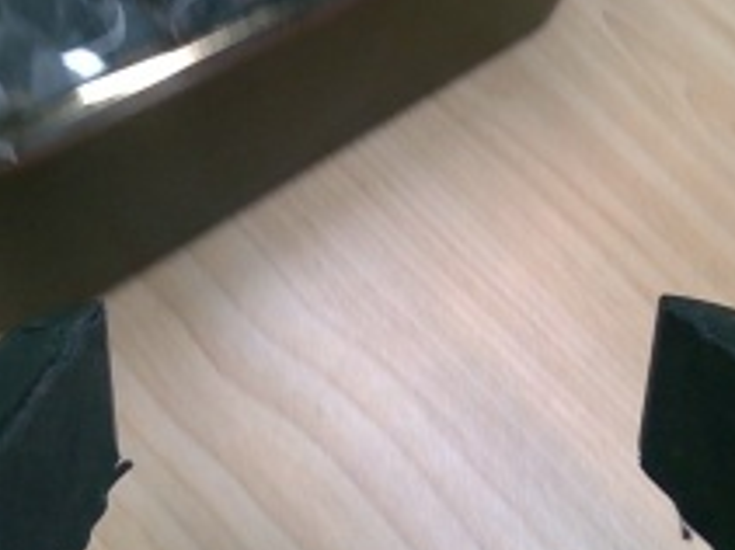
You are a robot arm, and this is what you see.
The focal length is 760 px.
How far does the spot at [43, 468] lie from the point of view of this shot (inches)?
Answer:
Somewhere near 2.9 in.
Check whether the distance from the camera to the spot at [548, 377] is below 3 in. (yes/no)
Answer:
No.
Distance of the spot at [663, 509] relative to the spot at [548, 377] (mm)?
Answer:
It comes to 41 mm.
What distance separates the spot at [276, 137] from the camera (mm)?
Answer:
It's roughly 177 mm from the lens.
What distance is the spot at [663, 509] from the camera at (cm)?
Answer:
I'd say 18.8 cm.
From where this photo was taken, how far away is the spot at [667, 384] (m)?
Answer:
I'd say 0.092 m.
